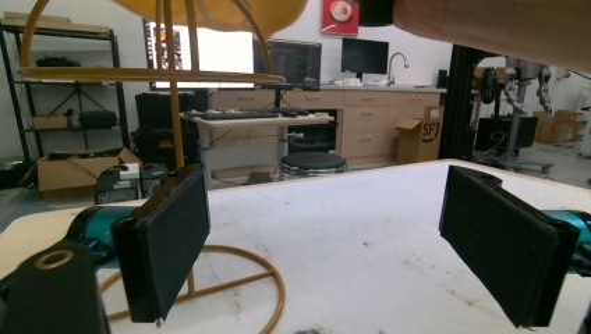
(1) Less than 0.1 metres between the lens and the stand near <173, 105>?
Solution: No.
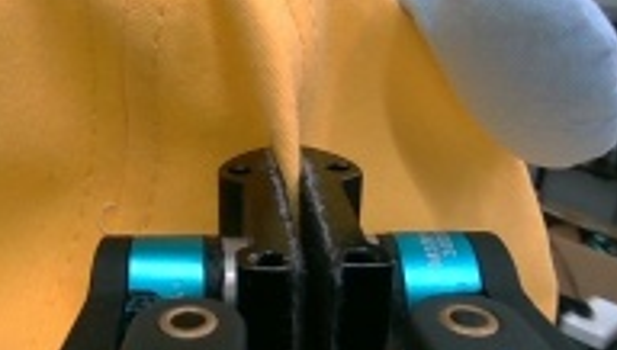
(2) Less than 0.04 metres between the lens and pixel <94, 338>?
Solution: No.
